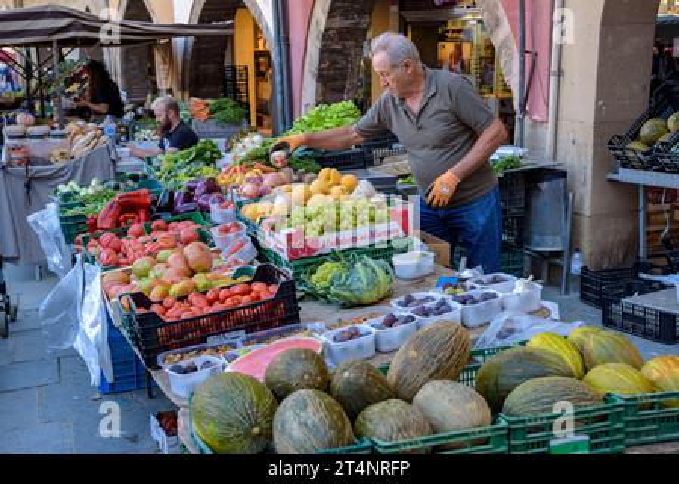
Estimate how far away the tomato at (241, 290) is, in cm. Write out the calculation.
Edges: (229, 290), (252, 286)
True size ~ 10.3 cm
Apparent size = sqrt((252 - 229)**2 + (290 - 286)**2) = 23 px
Focal length ~ 810 px
Depth = focal length * true size / apparent size = 810 * 10.3 / 23 = 362.7 cm
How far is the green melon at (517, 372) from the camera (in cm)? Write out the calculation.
Edges: (477, 391), (557, 354)
True size ~ 26.5 cm
Apparent size = sqrt((557 - 477)**2 + (391 - 354)**2) = 88 px
Depth = focal length * true size / apparent size = 810 * 26.5 / 88 = 243.9 cm
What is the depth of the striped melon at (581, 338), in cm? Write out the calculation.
Edges: (600, 327), (579, 351)
True size ~ 10.4 cm
Apparent size = sqrt((600 - 579)**2 + (351 - 327)**2) = 32 px
Depth = focal length * true size / apparent size = 810 * 10.4 / 32 = 263.2 cm
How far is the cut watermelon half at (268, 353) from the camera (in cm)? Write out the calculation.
Edges: (225, 370), (321, 344)
True size ~ 36.5 cm
Apparent size = sqrt((321 - 225)**2 + (370 - 344)**2) = 99 px
Depth = focal length * true size / apparent size = 810 * 36.5 / 99 = 298.6 cm
